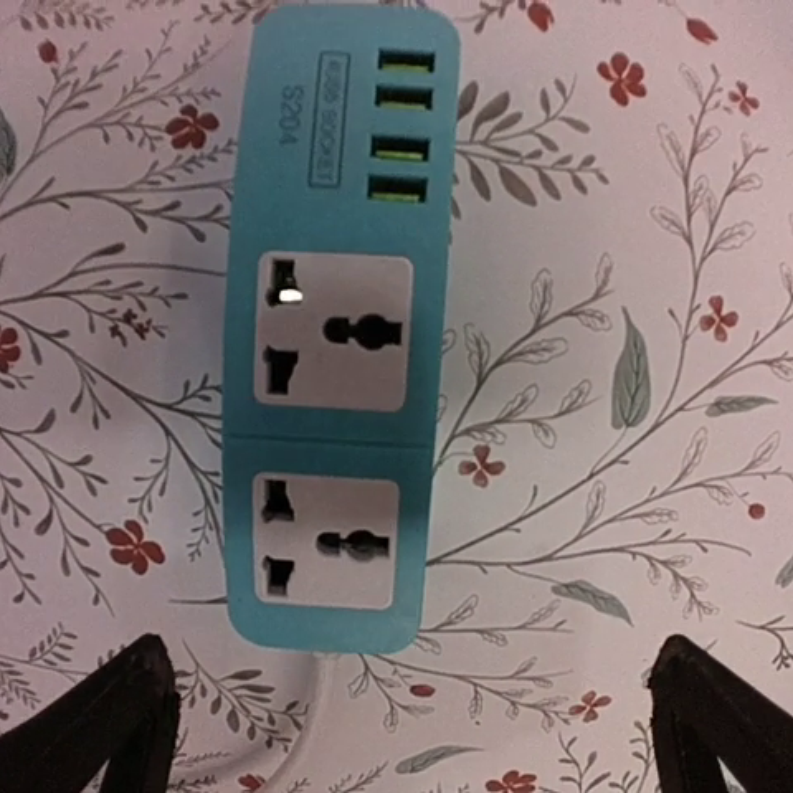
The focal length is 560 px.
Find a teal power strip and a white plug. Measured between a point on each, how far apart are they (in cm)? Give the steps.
Teal power strip: at (347, 124), depth ≈ 11.4 cm
White plug: at (334, 321), depth ≈ 12.0 cm
Offset across the image ≈ 4.4 cm
Depth offset = 12.0 - 11.4 = 0.6 cm
Total distance = √(offset across the image² + depth offset²) = √(4.4² + 0.6²) = 4.4 cm
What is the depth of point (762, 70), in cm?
14.6
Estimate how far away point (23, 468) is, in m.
0.151
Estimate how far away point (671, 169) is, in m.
0.149
